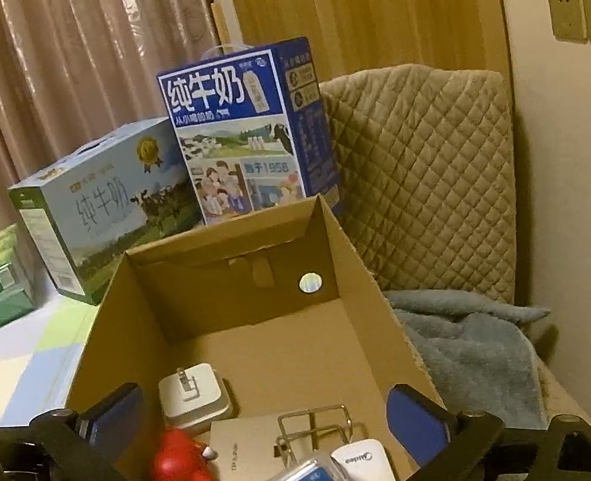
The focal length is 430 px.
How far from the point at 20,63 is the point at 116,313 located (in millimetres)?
1363

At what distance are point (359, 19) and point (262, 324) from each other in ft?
1.696

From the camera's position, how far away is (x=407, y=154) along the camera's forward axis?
2.315 ft

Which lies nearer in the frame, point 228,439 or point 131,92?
point 228,439

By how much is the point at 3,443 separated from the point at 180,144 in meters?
0.686

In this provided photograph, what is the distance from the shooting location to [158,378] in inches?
15.79

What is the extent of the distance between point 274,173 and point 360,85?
0.716 feet

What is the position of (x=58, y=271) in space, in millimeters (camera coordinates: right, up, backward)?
(-363, -41, -598)

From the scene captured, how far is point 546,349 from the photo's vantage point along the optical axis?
2.756 feet

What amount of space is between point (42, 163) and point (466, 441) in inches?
64.35

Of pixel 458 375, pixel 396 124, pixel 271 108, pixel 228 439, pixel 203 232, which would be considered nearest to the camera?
pixel 228 439

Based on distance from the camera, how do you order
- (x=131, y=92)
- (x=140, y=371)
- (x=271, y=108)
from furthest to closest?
(x=131, y=92), (x=271, y=108), (x=140, y=371)

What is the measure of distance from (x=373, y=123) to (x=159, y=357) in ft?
1.587

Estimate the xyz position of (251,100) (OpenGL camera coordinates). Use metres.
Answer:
(-0.056, 0.186, -0.555)

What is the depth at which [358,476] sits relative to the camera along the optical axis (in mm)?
271

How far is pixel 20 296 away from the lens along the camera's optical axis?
0.593 metres

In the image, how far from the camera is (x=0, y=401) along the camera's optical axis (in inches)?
16.97

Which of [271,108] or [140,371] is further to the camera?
[271,108]

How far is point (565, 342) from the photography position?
0.766m

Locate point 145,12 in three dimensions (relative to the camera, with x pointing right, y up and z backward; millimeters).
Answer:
(-480, 770, -1245)

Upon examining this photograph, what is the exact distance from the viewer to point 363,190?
0.712m

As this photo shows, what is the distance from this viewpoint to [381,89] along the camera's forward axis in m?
0.671
